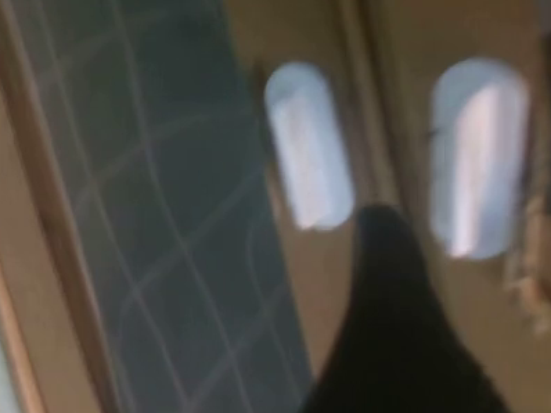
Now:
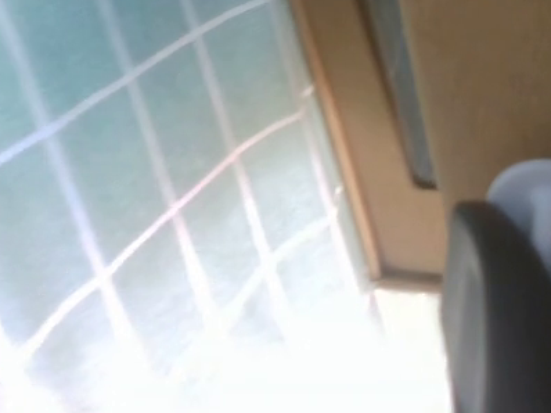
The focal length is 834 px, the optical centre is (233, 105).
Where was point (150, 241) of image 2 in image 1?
out of view
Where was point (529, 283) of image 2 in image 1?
on the gripper
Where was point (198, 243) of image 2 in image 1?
out of view
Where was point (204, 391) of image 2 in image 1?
out of view
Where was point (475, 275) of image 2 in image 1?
on the gripper
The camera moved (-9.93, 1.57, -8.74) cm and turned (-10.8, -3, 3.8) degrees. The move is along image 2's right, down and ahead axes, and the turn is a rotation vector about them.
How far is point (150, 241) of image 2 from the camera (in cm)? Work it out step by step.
Match in image 1: out of view, so can't triangulate
Estimated depth ≈ 27.0 cm
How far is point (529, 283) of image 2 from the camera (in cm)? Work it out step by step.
Match in image 1: it moves with the camera, so can't triangulate
Estimated depth ≈ 8.8 cm
